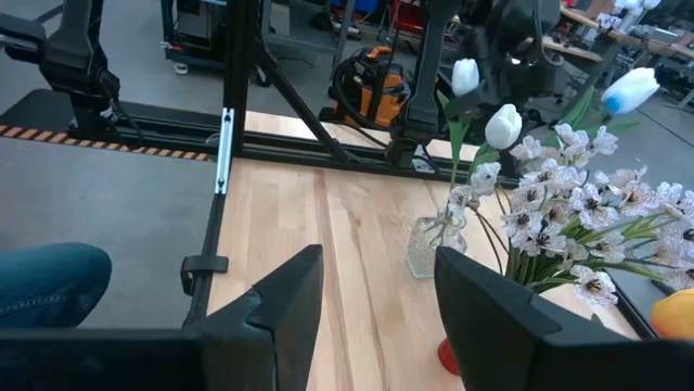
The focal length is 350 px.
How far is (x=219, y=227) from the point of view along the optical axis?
1.824ft

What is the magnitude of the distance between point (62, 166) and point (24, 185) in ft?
0.53

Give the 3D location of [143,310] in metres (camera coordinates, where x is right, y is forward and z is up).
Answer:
(-0.716, 1.209, -0.391)

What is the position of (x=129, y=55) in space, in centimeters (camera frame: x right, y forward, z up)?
(-153.3, 242.1, 98.4)

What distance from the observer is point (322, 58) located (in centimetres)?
323.5

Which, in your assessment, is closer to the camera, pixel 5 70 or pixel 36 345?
pixel 36 345

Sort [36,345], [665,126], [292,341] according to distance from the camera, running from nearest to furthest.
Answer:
1. [36,345]
2. [292,341]
3. [665,126]

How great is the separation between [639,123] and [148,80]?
5076mm

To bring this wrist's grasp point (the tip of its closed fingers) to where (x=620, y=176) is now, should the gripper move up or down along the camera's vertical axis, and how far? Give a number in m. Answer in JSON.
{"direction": "up", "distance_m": 0.035}

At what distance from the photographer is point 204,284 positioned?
0.48 m

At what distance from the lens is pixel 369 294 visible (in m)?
0.54

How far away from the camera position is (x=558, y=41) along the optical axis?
10.521ft

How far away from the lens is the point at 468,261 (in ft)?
0.30

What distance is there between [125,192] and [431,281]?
150.1cm

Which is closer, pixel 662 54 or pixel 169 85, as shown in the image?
pixel 169 85

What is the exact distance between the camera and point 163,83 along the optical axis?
227.4 centimetres

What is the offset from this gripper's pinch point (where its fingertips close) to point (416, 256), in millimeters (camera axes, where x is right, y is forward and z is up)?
(99, 460, -78)

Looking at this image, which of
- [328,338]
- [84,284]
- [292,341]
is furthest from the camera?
[84,284]

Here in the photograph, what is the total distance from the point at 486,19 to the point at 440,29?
8.31 inches

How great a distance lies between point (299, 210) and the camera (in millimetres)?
630

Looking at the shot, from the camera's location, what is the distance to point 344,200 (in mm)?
680

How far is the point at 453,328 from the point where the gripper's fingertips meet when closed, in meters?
0.03

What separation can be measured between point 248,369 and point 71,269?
77.4 cm

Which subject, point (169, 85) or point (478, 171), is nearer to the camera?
point (478, 171)

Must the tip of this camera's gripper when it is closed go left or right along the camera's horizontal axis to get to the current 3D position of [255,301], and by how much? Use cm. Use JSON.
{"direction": "left", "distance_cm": 2.9}

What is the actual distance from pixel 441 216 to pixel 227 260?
0.33 metres

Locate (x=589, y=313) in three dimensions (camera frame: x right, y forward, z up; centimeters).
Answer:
(43.1, 62.5, -20.8)
